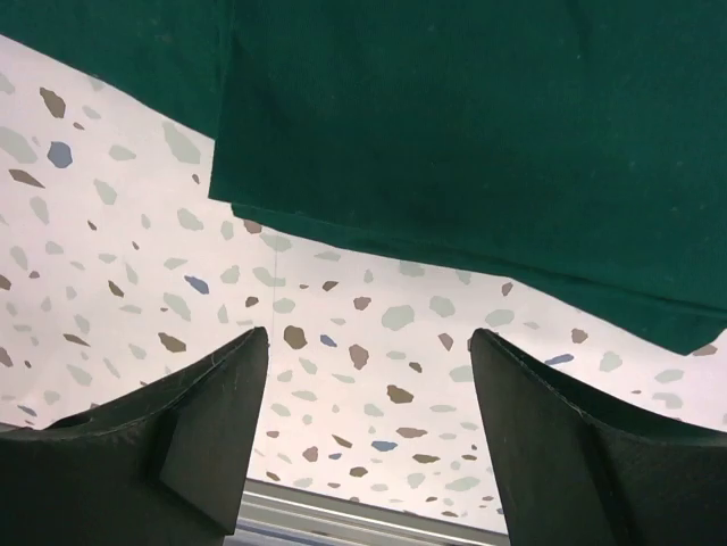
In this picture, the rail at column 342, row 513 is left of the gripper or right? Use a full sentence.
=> The side of the gripper that the rail at column 342, row 513 is on is the left.
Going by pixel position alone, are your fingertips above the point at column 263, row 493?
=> Yes.
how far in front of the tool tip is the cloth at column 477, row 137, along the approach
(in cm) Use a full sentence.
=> The approach depth from the fingertips to the cloth at column 477, row 137 is about 7 cm.
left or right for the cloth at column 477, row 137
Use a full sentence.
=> In this image, the cloth at column 477, row 137 sits on the gripper's right.
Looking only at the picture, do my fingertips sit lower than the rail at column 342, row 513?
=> No.
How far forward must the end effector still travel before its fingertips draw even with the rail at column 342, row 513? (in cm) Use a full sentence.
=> Counting only the direction the gripper points, the rail at column 342, row 513 is ahead of the jaw tips by 1 cm.
